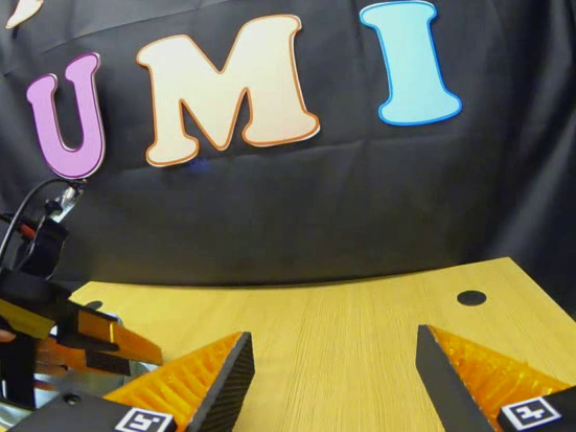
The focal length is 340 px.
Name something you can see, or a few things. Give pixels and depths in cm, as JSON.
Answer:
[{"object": "wooden table", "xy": [332, 349], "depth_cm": 50.9}]

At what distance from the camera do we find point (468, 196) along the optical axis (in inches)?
24.31

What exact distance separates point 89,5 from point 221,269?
85.1 centimetres

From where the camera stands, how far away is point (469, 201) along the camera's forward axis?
621 mm

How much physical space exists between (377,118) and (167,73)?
461 mm

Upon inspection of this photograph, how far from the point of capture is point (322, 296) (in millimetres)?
676

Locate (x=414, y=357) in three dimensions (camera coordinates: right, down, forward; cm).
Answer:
(18.5, 25.0, 44.4)

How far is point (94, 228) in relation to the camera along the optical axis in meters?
0.76

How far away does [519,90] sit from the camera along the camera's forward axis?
1.743ft

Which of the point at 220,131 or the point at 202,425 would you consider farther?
the point at 220,131

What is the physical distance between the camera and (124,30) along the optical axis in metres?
0.60

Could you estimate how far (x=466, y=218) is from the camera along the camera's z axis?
634 millimetres

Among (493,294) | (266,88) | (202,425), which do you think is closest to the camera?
(202,425)

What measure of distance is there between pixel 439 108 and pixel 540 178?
12.42 inches

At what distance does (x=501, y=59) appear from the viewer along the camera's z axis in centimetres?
51.7

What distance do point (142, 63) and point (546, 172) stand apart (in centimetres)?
95.9

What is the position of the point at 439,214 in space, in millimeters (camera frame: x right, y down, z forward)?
(312, 1, 638)

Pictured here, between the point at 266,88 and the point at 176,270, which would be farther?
the point at 176,270
